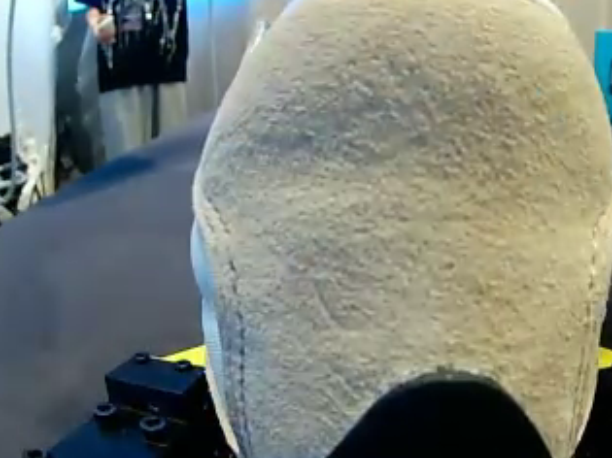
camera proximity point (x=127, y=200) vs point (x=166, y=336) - Point (x=166, y=336)
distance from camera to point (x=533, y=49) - 4.9 cm
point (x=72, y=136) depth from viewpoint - 256.8 cm
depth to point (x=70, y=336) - 17.3 cm
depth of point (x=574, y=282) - 5.4 cm
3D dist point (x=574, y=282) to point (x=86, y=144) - 289.9 cm
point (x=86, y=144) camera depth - 244.5 cm
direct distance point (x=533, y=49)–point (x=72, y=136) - 312.3 cm
